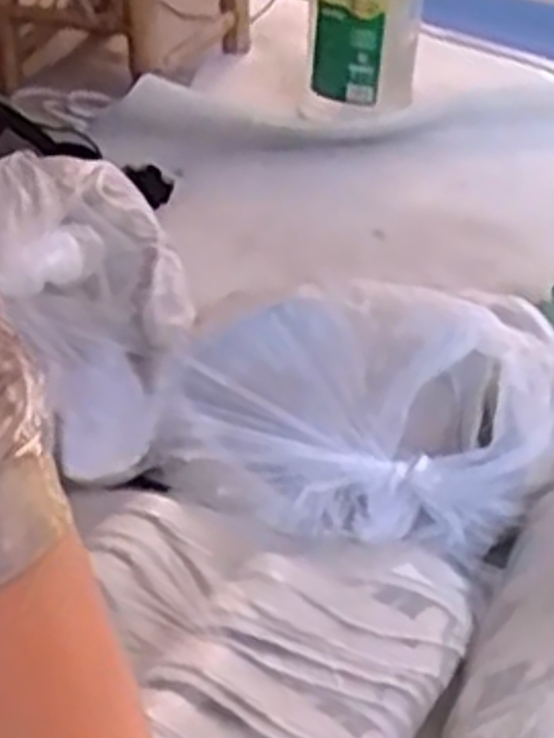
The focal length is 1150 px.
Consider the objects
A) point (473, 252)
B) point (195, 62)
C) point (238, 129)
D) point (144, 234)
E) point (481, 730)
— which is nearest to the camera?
point (481, 730)

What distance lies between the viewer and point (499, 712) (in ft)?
2.584

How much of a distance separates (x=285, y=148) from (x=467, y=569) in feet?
3.007

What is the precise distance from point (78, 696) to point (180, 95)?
4.901 feet

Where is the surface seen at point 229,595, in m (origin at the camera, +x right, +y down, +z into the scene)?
(-0.032, 0.152, 0.775)

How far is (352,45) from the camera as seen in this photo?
1683 mm

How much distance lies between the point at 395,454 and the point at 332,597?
14.7 centimetres

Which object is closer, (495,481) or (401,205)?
(495,481)

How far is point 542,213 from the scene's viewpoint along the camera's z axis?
1.633 metres

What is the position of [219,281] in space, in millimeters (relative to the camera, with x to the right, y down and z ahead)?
(-75, -115, 1504)

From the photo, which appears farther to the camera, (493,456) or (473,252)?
(473,252)

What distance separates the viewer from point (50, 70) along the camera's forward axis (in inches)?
76.99

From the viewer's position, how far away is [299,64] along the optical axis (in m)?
2.009

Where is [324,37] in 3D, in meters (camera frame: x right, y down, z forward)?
(0.070, -0.493, 1.713)

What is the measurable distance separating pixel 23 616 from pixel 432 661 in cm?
62.3

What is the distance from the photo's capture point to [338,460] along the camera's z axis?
2.978ft

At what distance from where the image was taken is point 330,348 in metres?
0.887

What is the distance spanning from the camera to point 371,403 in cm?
88.4

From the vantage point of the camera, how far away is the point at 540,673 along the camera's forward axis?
0.790 meters

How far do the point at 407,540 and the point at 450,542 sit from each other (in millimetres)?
59

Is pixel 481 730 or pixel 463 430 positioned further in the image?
pixel 463 430

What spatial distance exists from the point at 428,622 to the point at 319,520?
0.131m

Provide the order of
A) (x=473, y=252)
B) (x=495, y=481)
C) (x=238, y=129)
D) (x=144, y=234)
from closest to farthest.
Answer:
(x=495, y=481)
(x=144, y=234)
(x=473, y=252)
(x=238, y=129)
